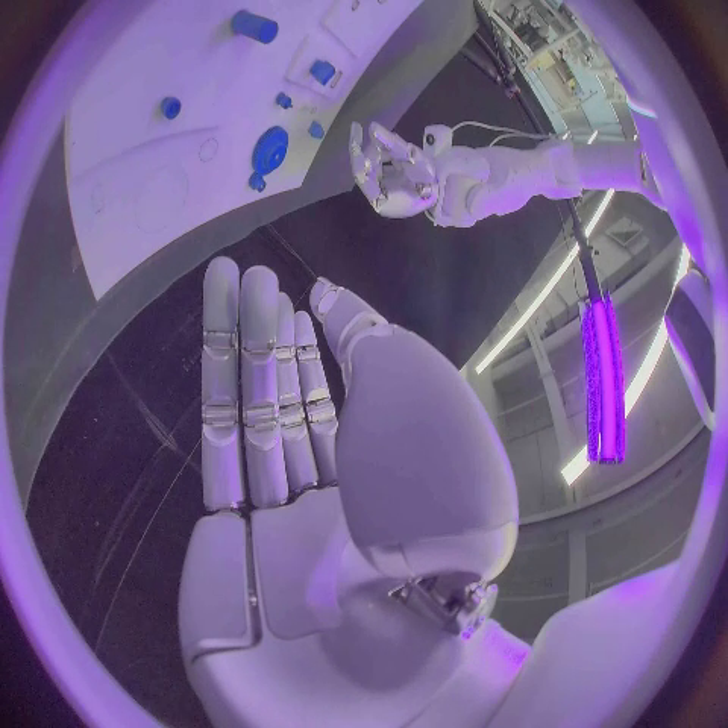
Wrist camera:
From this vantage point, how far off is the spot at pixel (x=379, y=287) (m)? 1.074 m
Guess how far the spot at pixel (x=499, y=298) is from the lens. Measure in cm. 106.0 cm
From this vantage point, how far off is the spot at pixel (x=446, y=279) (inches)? 40.8 in
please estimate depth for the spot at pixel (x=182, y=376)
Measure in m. 0.581 m
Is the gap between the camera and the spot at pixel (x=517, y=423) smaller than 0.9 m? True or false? false
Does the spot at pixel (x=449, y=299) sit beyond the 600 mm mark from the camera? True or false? true
